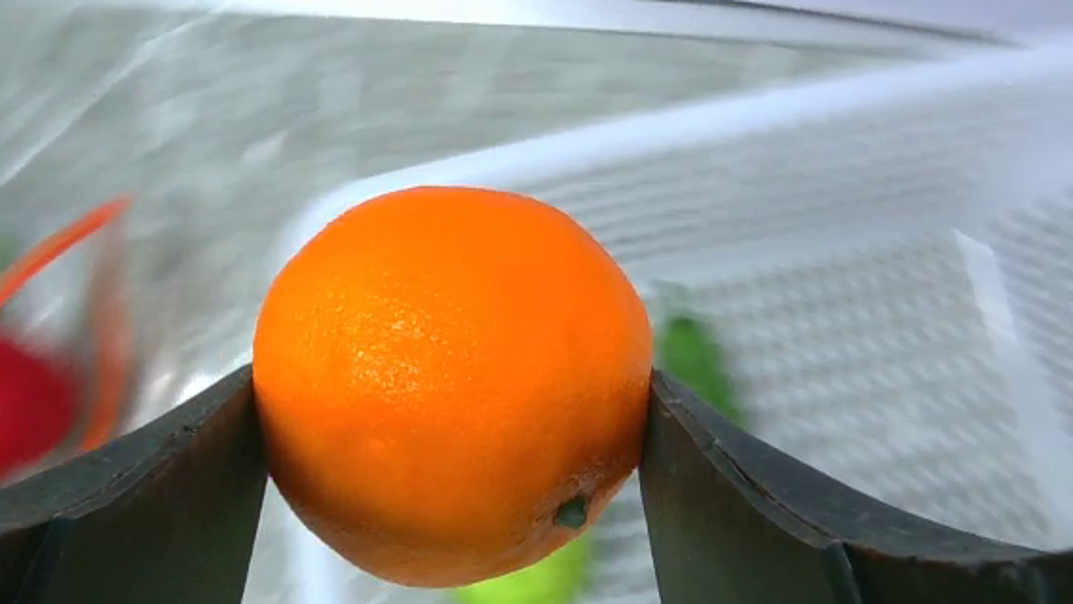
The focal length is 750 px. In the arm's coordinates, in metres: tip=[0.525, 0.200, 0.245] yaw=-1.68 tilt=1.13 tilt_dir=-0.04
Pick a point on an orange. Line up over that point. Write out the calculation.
Orange: pixel (447, 318)
Where the gripper would land: (453, 386)
Offset right in the picture ≈ 0.004 m
Offset up in the picture ≈ 0.007 m
Picture right, in the arm's axes = (cos(yaw), sin(yaw)) = (cos(-1.68), sin(-1.68)) = (-0.109, -0.994)
Picture up, in the arm's axes = (-sin(yaw), cos(yaw)) = (0.994, -0.109)
Move = offset right * picture right + offset up * picture up = 0.004 * (-0.109, -0.994) + 0.007 * (0.994, -0.109) = (0.007, -0.005) m
Goal = tip + move = (0.525, 0.200) + (0.007, -0.005) = (0.532, 0.195) m
Distance to move = sqrt(0.007^2 + (-0.005)^2) = 0.009 m
Lined up already (within 0.02 m)? 0.009 < 0.02, so yes
